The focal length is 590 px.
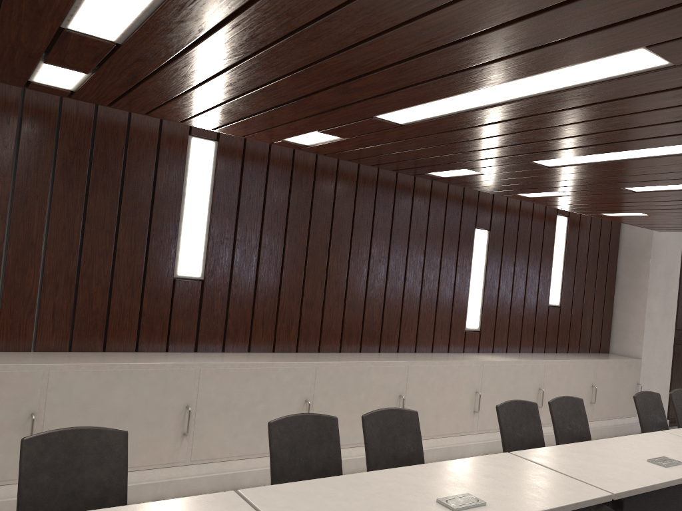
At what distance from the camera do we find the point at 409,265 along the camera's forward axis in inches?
221

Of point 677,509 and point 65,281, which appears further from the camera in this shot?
point 65,281

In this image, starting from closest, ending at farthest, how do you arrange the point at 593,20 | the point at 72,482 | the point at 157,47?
1. the point at 593,20
2. the point at 72,482
3. the point at 157,47

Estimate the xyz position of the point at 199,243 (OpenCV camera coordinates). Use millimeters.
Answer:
(-1065, -90, 4443)

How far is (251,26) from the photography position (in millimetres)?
2099

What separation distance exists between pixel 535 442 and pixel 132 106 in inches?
124

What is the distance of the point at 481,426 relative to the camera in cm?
564

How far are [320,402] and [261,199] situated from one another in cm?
167

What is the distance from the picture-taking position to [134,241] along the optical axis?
4.16 meters

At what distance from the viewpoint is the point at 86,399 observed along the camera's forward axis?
3634 mm

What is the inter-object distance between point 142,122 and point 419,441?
2842 mm

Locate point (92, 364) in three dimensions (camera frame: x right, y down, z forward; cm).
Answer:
(-153, 67, 365)

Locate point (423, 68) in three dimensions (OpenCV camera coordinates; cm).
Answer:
(33, -75, 235)

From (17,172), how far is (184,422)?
1.94 metres

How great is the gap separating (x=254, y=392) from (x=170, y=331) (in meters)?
0.76

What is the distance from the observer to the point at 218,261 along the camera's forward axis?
4.52 meters

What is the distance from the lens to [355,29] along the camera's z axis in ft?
6.69

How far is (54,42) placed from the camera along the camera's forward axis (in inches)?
99.8

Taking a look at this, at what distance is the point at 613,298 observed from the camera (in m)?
7.54

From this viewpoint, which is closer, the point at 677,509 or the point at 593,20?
the point at 593,20

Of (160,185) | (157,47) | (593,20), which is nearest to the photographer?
(593,20)

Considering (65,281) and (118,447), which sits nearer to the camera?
(118,447)

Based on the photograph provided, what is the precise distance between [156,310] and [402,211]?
2.43 meters
